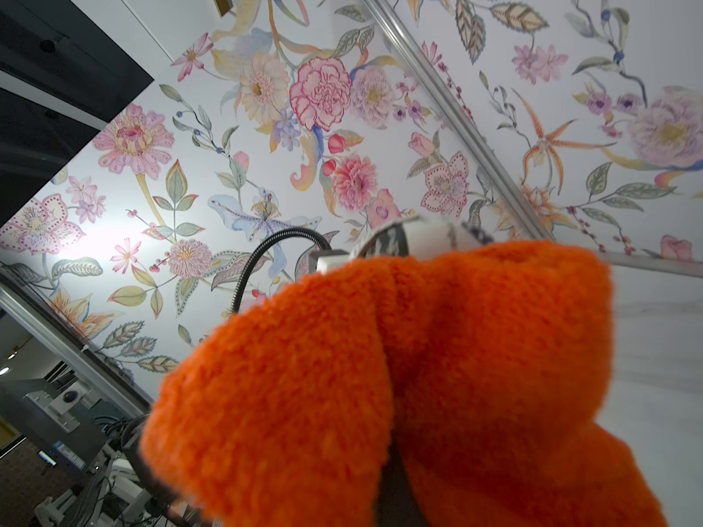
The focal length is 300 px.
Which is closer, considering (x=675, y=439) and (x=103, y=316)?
(x=675, y=439)

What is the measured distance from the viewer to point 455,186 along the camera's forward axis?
2.607 feet

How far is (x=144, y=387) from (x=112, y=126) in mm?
582

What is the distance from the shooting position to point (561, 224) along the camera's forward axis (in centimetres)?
74.2

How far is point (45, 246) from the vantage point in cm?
65.0

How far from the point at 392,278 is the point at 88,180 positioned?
0.851 metres

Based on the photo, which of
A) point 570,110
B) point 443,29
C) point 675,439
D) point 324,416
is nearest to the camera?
point 324,416

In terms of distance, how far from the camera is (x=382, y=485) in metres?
0.064

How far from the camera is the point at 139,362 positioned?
0.724 m

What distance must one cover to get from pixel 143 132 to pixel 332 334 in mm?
807

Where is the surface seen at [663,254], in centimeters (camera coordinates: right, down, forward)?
(59.9, -1.8, 58.0)

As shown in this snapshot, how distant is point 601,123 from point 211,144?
77.9 centimetres

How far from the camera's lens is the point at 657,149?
0.465 meters

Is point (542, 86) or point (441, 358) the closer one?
point (441, 358)

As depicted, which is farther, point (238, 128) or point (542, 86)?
point (238, 128)

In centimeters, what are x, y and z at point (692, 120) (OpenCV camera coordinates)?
(46.8, -18.3, 40.8)

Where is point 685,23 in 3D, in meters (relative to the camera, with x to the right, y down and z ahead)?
(0.397, -0.266, 0.348)

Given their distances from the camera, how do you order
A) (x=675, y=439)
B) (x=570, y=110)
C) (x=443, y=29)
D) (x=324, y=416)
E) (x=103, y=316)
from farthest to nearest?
(x=103, y=316) → (x=443, y=29) → (x=570, y=110) → (x=675, y=439) → (x=324, y=416)

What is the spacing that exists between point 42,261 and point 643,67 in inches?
45.82

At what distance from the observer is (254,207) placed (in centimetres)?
71.9

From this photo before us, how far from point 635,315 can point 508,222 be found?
36.5 centimetres

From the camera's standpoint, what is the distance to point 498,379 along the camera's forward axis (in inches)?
2.72

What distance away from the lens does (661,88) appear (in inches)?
16.10
